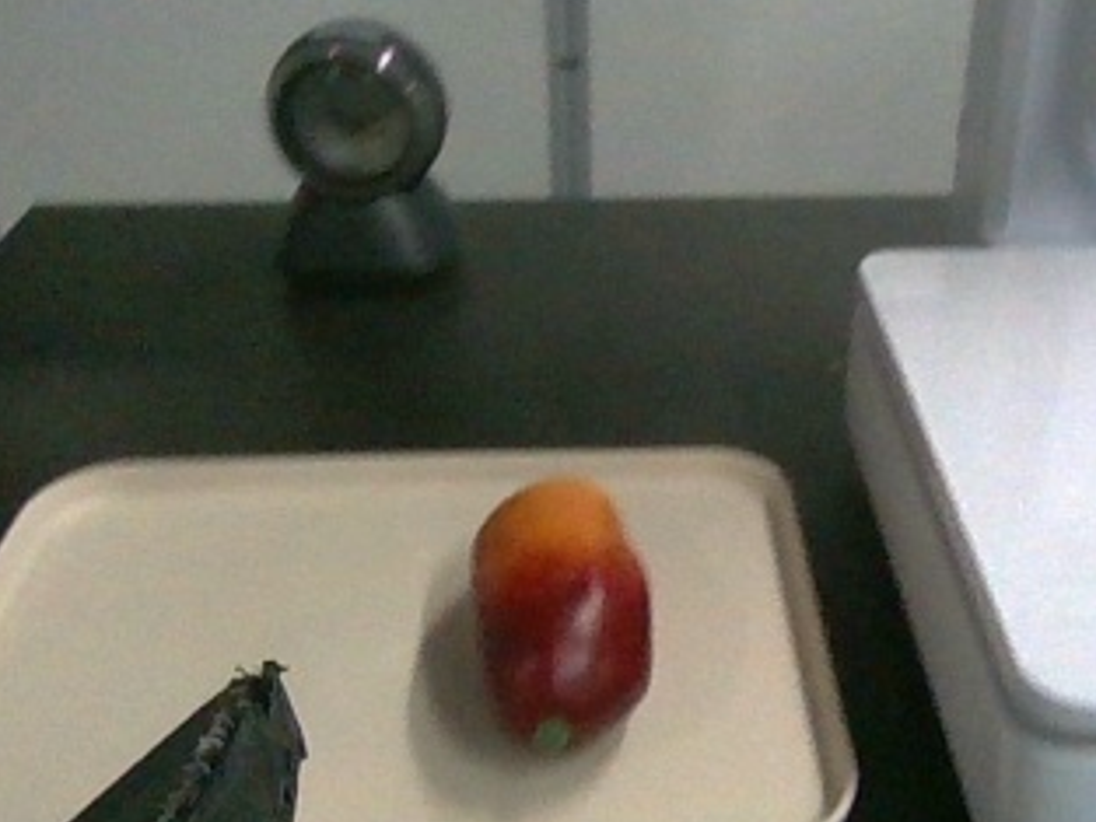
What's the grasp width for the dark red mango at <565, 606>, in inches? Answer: 2.1 in.
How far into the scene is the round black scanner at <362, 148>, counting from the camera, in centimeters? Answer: 73.5 cm.
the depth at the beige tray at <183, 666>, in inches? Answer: 19.3 in.
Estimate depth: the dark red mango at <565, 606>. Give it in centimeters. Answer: 43.9 cm.
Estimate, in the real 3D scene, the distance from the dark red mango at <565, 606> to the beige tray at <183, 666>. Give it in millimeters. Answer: 152 mm.
